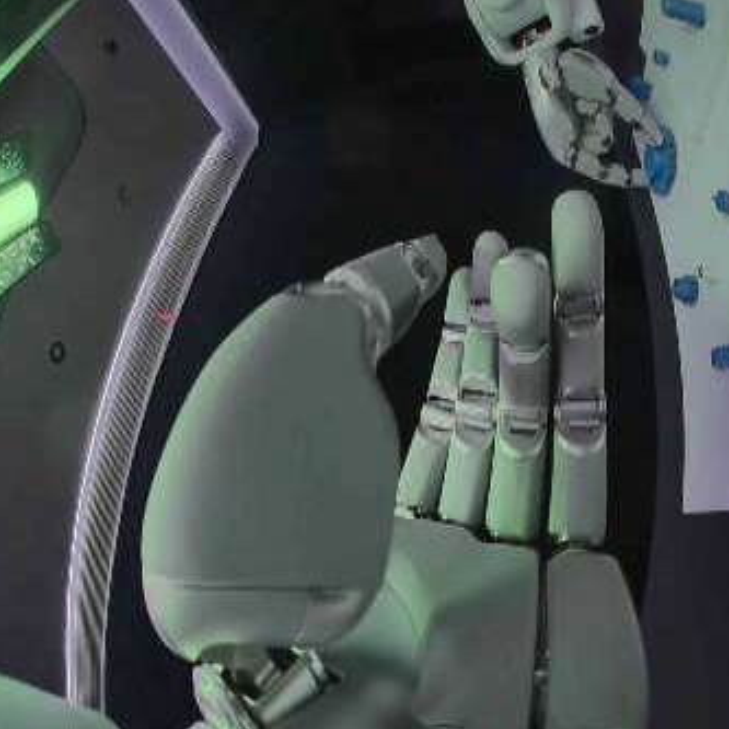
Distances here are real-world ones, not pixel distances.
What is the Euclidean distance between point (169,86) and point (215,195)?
Point (215,195) lies at a distance from point (169,86) of about 0.7 meters.
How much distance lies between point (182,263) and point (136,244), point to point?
As the crow flies, point (182,263) to point (136,244) is 0.3 meters.
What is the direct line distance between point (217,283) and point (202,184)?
The real-world distance between point (217,283) and point (202,184) is approximately 0.6 meters.
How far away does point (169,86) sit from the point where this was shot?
In camera coordinates, point (169,86) has a depth of 1.3 meters.
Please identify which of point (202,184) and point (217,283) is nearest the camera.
Of the two, point (202,184) and point (217,283), the one nearest the camera is point (217,283).
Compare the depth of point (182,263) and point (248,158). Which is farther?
From the camera's viewpoint, the farther of point (182,263) and point (248,158) is point (248,158).
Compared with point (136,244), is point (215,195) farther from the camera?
yes
